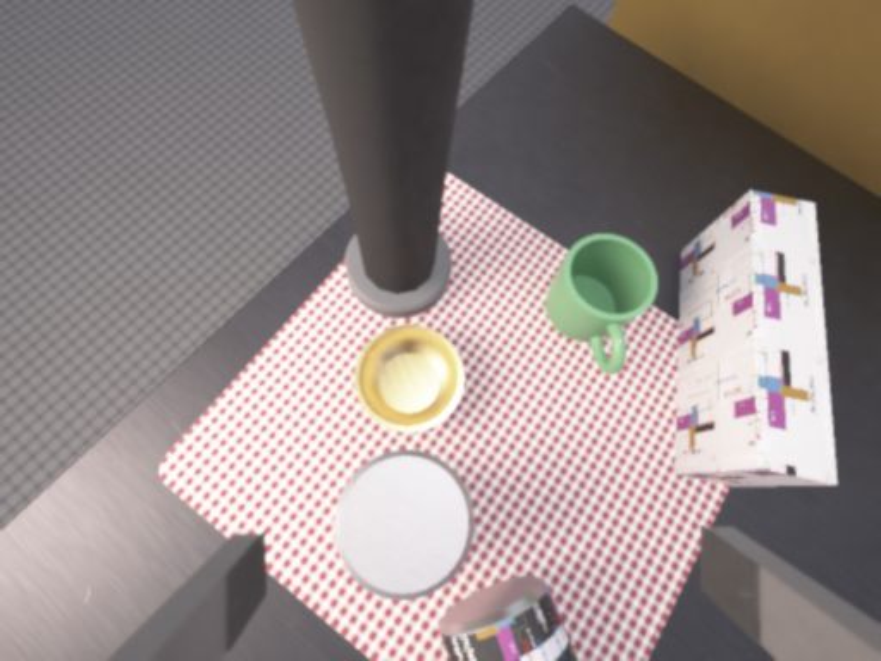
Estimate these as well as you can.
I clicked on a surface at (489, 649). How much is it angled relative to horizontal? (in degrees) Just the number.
21
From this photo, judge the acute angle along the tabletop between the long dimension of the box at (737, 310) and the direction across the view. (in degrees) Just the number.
79
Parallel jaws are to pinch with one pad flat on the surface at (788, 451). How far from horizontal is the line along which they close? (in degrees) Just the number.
90
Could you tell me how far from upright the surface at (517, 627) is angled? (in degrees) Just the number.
82
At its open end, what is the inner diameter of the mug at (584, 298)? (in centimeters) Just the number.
6.2
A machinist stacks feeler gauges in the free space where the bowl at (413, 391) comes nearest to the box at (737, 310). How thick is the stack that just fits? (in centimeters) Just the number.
17.7
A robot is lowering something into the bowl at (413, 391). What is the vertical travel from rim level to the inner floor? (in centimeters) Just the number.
2.1
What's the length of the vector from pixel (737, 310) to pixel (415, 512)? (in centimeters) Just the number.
26.2
